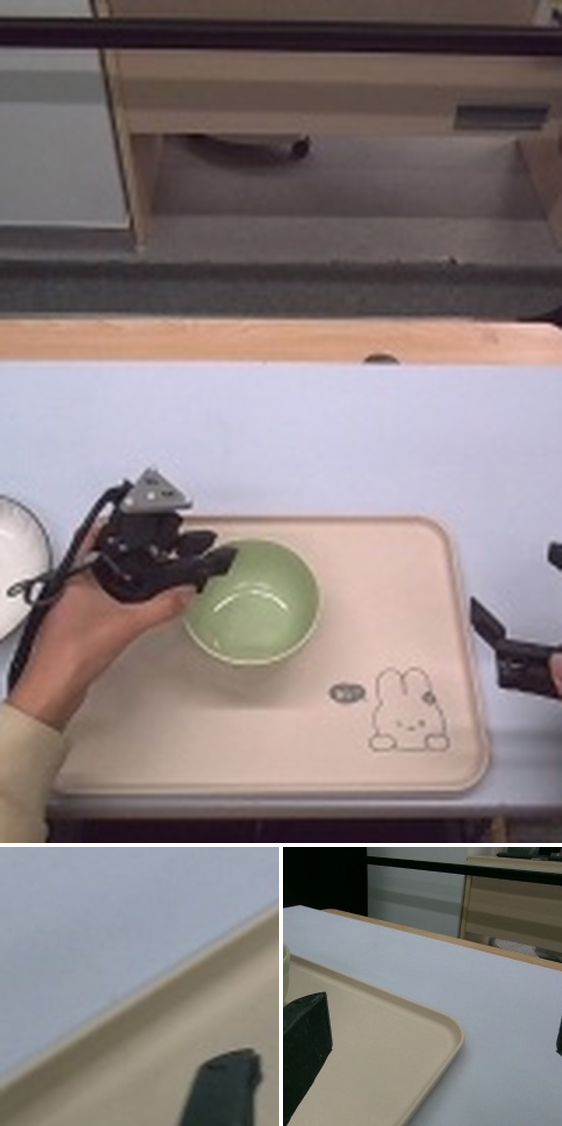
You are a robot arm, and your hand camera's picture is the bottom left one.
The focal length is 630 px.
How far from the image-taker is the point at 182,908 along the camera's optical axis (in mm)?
202

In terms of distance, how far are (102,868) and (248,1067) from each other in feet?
0.421

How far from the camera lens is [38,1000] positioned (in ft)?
0.598

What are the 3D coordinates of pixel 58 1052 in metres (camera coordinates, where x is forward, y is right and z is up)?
(0.157, -0.019, -0.016)

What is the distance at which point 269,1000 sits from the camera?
177 mm

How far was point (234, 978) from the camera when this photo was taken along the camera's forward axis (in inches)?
7.07

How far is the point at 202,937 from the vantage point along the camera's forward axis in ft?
0.640

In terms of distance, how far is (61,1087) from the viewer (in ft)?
0.520

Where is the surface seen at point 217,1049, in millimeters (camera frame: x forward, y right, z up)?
(167, 21, -17)

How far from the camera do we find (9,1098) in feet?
0.501

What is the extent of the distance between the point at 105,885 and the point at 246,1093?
0.131m

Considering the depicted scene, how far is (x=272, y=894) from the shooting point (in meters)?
0.206

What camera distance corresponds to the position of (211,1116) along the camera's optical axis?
0.274 ft

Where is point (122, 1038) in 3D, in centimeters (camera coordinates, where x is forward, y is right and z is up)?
(16.5, -0.4, -1.4)
